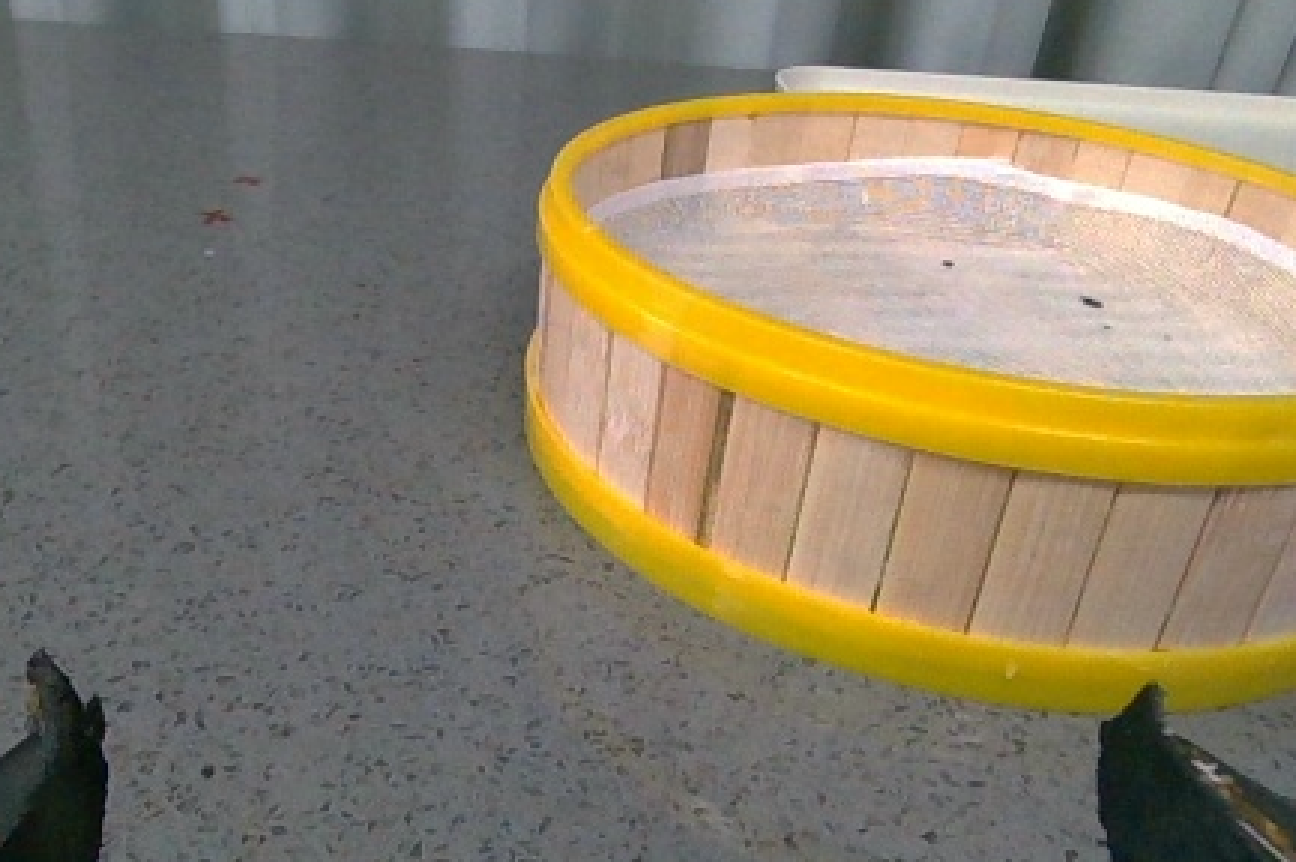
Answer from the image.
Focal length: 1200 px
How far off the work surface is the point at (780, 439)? 1.8 inches
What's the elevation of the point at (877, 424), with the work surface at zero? 2.2 inches
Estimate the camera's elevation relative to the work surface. 6.1 inches
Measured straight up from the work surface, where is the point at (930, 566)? 1.1 inches
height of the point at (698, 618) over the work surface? 0.0 inches
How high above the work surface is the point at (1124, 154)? 2.3 inches
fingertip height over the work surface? 3.2 inches
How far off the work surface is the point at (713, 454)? 1.5 inches
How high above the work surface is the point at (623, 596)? 0.0 inches
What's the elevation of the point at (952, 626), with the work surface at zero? 0.6 inches
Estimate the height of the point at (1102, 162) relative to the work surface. 2.2 inches
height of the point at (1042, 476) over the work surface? 2.0 inches
